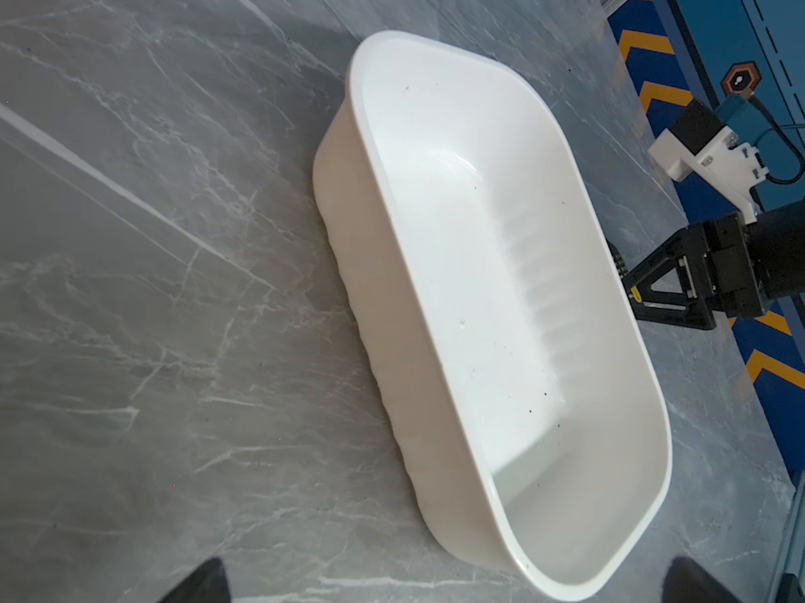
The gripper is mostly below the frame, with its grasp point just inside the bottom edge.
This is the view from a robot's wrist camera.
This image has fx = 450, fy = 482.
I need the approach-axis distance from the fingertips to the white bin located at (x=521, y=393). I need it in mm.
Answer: 174 millimetres.
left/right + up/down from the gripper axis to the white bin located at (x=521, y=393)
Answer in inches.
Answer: Right: 1.6 inches, down: 2.9 inches.
